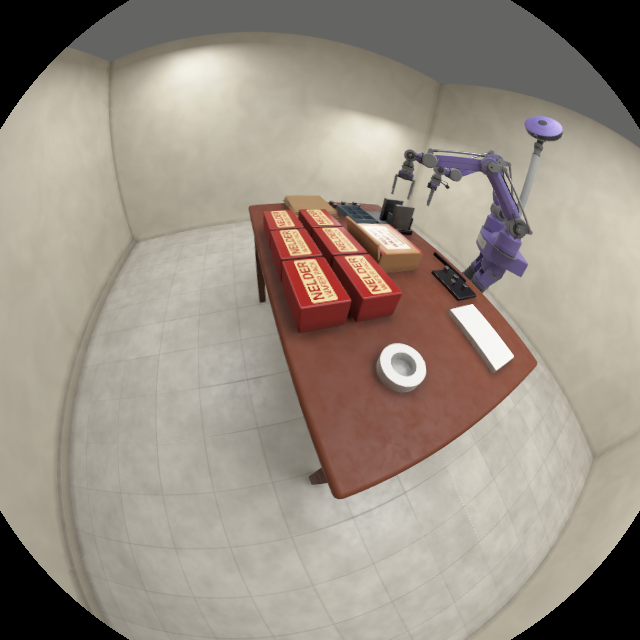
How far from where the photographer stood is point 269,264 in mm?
752

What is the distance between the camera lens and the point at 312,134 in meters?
2.06

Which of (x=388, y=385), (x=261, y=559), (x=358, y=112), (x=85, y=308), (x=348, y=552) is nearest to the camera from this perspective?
(x=388, y=385)

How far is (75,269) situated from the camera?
1028mm

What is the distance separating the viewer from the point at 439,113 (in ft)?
6.33

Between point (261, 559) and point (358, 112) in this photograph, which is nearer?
point (261, 559)

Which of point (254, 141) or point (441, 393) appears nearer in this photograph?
point (441, 393)

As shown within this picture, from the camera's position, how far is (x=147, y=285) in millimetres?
1666

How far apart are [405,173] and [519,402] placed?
74.60 inches

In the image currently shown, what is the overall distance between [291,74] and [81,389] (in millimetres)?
3528

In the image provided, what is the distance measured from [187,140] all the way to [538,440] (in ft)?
14.48

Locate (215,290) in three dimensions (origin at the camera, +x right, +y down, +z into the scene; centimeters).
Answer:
(-86.3, -24.4, 170.7)

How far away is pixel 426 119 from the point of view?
209.2cm

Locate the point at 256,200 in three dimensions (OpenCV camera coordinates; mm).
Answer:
(-809, -1522, 2504)

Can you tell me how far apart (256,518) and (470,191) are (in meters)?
3.66

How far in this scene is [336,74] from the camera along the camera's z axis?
147.2 centimetres

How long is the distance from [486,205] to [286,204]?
247.0cm

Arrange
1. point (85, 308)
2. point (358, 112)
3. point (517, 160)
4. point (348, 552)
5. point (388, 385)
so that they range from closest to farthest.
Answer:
point (388, 385) < point (348, 552) < point (85, 308) < point (517, 160) < point (358, 112)

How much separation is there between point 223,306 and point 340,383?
4.539ft

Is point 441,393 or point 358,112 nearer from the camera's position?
point 441,393

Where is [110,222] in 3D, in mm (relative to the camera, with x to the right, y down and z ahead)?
(-2321, -1080, 1540)

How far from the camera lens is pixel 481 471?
90.4 centimetres

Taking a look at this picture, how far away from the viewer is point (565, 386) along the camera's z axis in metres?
1.27
